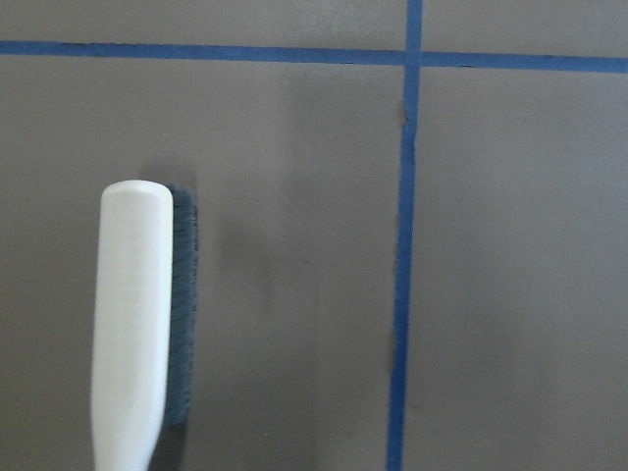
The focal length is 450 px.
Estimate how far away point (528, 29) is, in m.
0.302
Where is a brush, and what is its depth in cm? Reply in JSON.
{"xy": [147, 237], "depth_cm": 25.9}
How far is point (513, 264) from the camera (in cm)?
29.1
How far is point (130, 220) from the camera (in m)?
0.256
